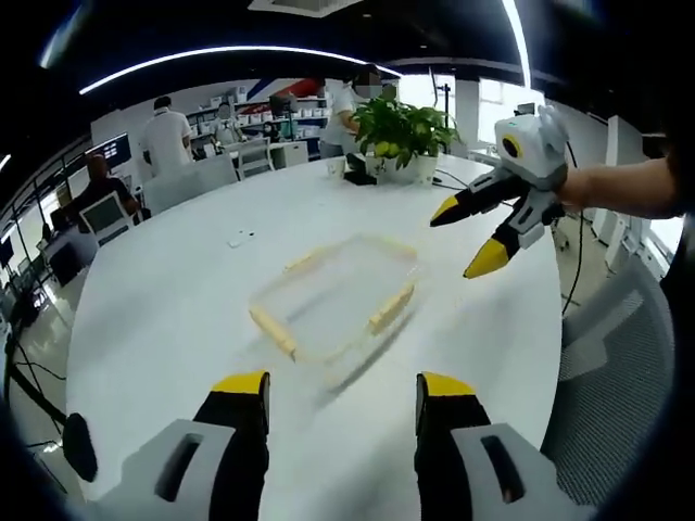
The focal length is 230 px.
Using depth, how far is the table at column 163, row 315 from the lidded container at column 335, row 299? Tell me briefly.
10.6 inches or so.
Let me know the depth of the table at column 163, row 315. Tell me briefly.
About 10.5 inches.
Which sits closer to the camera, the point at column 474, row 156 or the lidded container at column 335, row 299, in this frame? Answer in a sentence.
That would be the lidded container at column 335, row 299.
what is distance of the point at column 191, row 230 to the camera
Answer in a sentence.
Its depth is about 20.2 inches.
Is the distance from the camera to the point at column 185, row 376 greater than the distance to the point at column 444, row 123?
No.
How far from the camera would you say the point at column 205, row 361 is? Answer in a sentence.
The depth is 8.4 inches.
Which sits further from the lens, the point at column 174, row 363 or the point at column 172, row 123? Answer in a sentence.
The point at column 172, row 123 is the more distant one.
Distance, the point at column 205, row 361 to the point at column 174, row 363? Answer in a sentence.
I'd say 1.9 inches.
